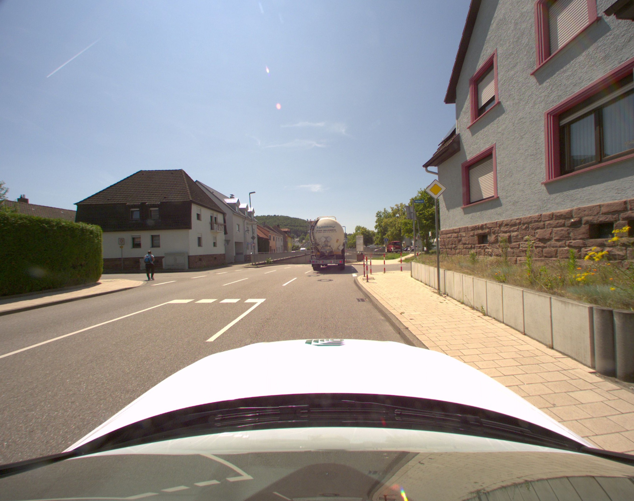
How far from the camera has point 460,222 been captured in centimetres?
969

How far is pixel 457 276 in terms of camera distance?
228 inches

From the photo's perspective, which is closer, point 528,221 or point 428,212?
point 528,221

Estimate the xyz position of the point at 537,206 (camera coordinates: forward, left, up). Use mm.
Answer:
(6219, -5660, 1115)

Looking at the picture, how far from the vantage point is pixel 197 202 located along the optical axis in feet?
83.1

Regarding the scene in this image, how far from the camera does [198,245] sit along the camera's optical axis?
25814 millimetres

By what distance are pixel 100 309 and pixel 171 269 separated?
18.6 metres

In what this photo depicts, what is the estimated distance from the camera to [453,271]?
237 inches

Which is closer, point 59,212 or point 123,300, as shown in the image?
point 123,300

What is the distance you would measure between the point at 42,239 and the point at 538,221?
1567 centimetres

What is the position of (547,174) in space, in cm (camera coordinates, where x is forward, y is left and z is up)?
(589, -560, 184)

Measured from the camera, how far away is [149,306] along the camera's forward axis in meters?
6.72

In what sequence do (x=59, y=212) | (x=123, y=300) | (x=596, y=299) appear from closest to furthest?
(x=596, y=299) < (x=123, y=300) < (x=59, y=212)

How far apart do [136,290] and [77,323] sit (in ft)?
16.6

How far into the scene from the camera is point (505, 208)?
728 centimetres

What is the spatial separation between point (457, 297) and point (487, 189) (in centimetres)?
469

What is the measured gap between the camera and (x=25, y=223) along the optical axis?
786 centimetres

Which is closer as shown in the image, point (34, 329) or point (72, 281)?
point (34, 329)

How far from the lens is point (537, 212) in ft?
20.4

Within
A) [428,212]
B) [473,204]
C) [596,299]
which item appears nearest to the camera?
[596,299]

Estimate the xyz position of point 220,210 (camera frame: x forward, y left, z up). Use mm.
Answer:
(31444, 13303, 5020)

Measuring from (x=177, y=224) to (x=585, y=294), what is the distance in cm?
2711

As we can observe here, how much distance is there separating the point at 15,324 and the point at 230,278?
28.1ft
